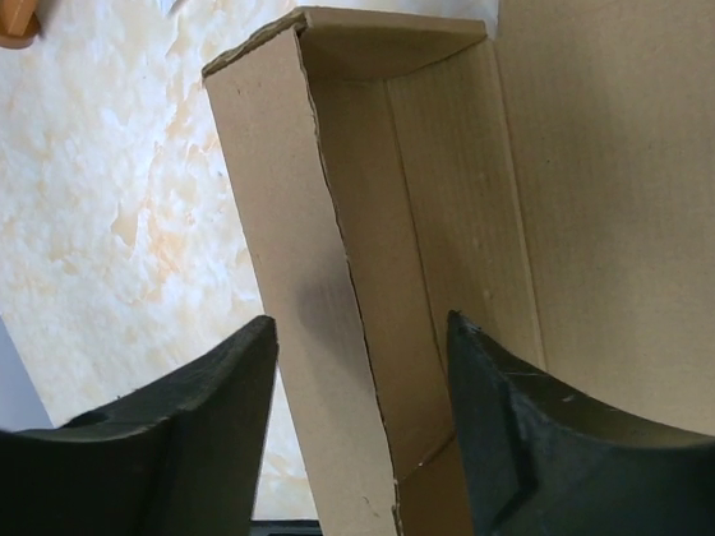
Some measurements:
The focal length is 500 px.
What distance is point 498,236 from the camera at, in cm? Roughly is fine. 21 centimeters.
Could you check if point 190,98 is closer to the camera than 50 centimeters? Yes.
what depth is point 3,44 at
I need it in cm. Roughly is fine. 34 centimeters.
As seen in the photo, which lies farther from the camera: point 79,356 or point 333,257? Point 79,356.
Estimate how far from the lens point 545,483 is. I need it in cm. Roughly is fine. 7 centimeters.
How far is point 541,303 from me, looking through this camera, in cm? Roughly is fine. 21 centimeters.
